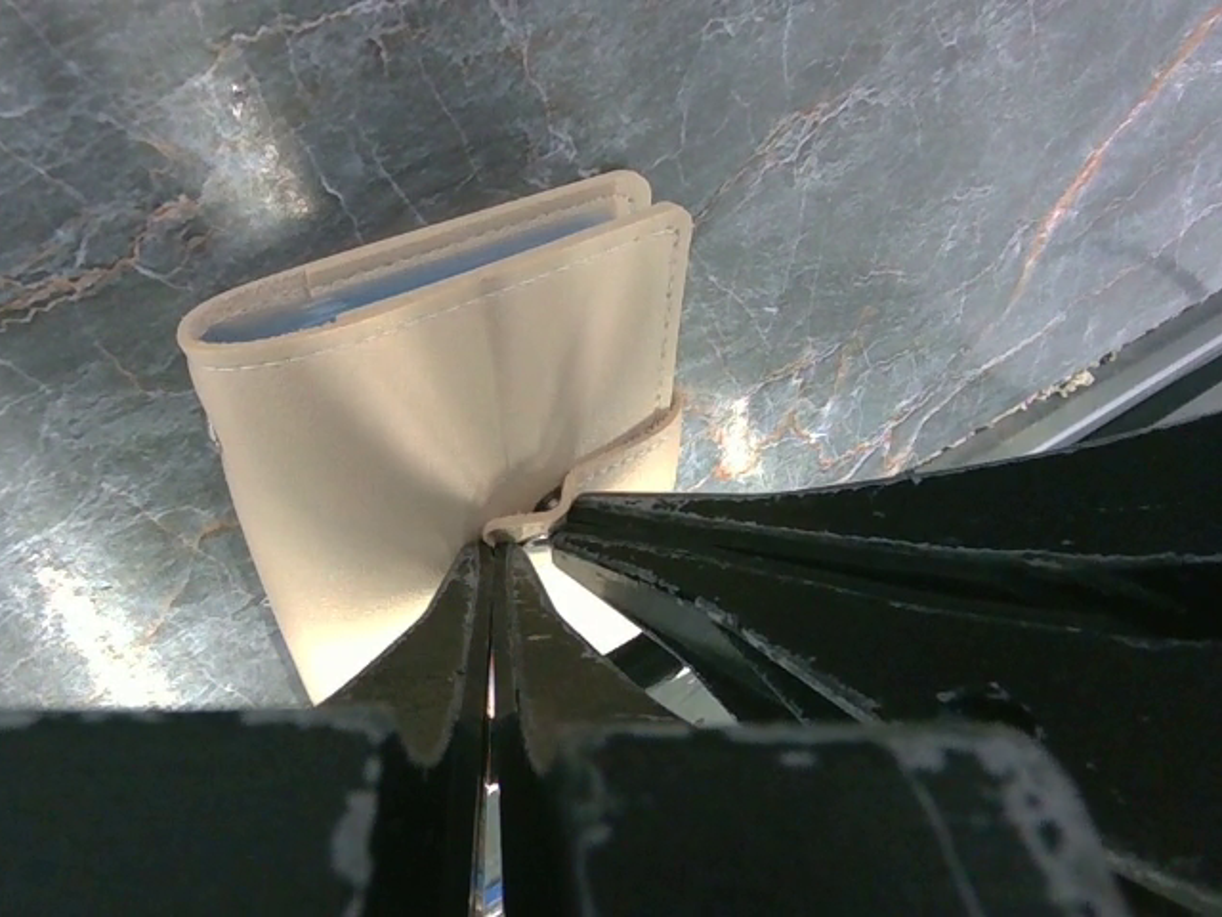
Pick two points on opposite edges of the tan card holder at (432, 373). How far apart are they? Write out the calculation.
Real size ≈ 7.6 cm
Opposite edges: (236, 508), (673, 362)
Apparent size = √((673 - 236)² + (508 - 362)²) = 461 px
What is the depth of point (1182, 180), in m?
0.234
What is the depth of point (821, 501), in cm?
10.7
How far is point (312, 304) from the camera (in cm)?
11.4
